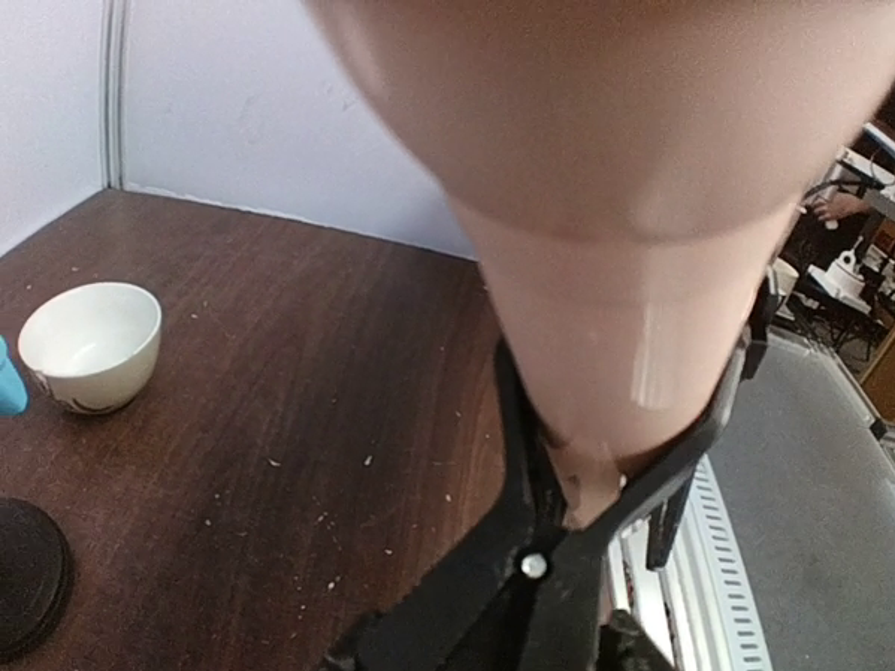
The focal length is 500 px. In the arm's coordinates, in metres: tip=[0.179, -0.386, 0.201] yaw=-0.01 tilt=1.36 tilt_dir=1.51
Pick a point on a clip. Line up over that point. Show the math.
Clip: pixel (523, 565)
Where the gripper would land: (496, 634)
Gap right in the image ~ 0.002 m
Gap up in the image ~ 0.008 m
Image right, in the arm's axes = (cos(yaw), sin(yaw)) = (cos(-0.01), sin(-0.01)) = (1.000, -0.010)
Image up, in the arm's axes = (-sin(yaw), cos(yaw)) = (0.010, 1.000)
Move = gap right * image right + gap up * image up = 0.002 * (1.000, -0.010) + 0.008 * (0.010, 1.000) = (0.002, 0.008) m
Target = tip + move = (0.179, -0.386) + (0.002, 0.008) = (0.181, -0.378) m
Length of the move = sqrt(0.002**2 + 0.008**2) = 0.008 m
Lined up already (within 0.02 m)? 0.008 < 0.02, so yes
